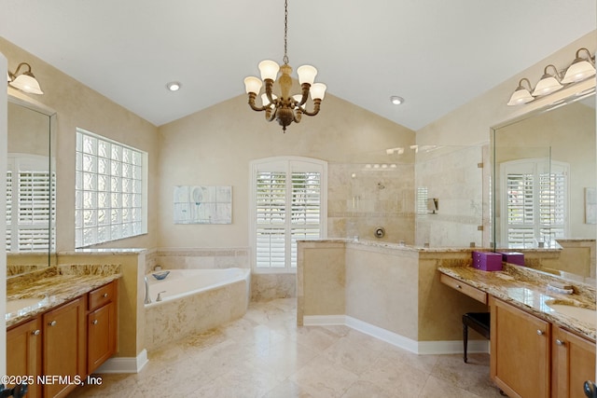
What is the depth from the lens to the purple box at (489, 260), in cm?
239.1
